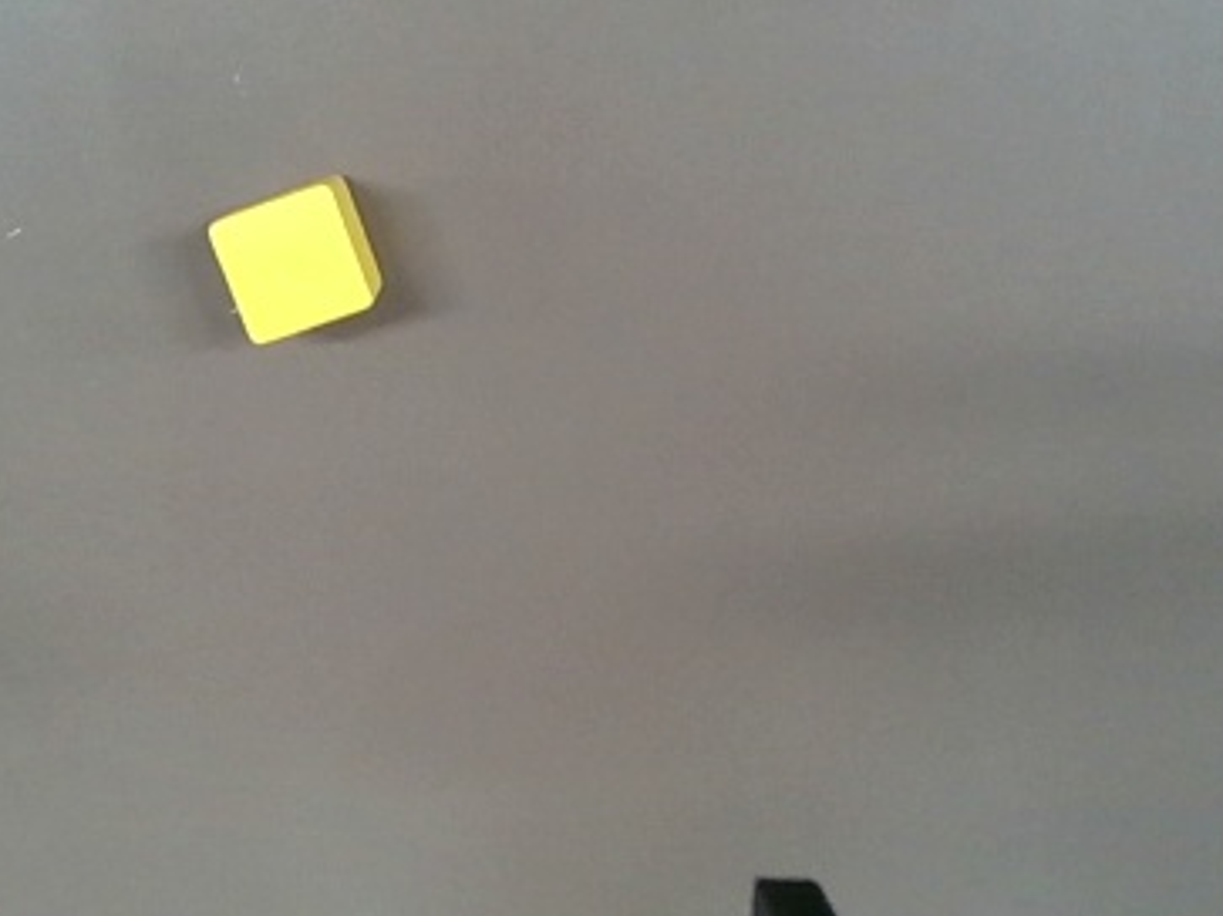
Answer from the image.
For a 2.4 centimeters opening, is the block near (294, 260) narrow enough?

nope

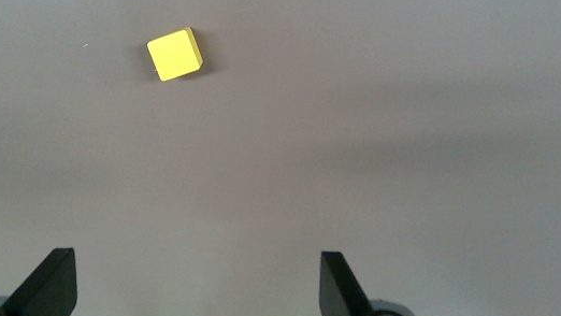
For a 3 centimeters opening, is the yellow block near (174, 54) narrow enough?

nope

